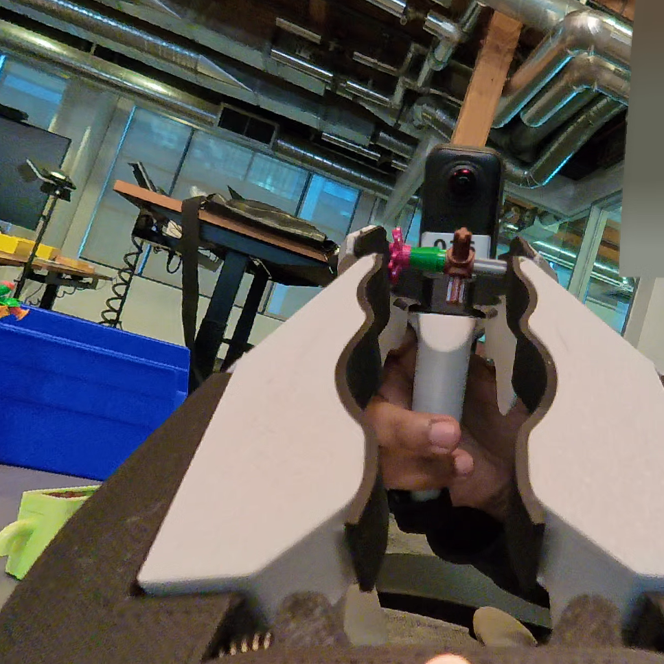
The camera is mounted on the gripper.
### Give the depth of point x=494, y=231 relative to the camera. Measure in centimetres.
approx. 30.0 cm

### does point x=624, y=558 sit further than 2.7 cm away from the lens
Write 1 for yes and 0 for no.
1

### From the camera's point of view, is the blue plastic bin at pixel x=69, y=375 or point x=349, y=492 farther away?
the blue plastic bin at pixel x=69, y=375

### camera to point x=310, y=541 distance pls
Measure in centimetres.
approx. 7.0 cm

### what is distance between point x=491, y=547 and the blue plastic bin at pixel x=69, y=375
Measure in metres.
approx. 0.352 m

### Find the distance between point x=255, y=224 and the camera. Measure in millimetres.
approx. 1824 mm

